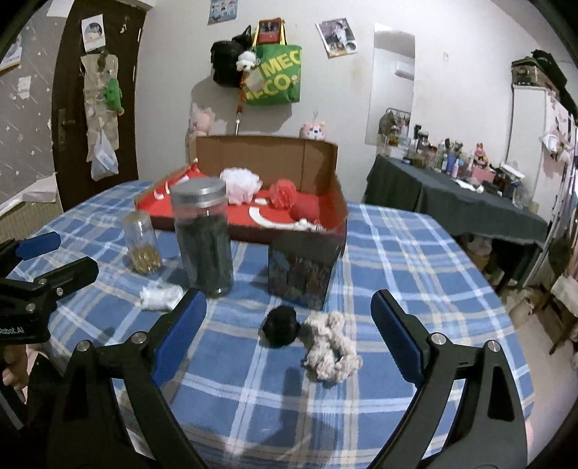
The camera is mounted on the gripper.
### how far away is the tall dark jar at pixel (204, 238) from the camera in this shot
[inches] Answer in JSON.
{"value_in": 7.9}

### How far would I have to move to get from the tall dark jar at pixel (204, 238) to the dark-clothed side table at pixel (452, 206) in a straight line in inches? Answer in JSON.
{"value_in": 36.5}

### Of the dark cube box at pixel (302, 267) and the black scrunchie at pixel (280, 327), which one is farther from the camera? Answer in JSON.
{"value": "dark cube box"}

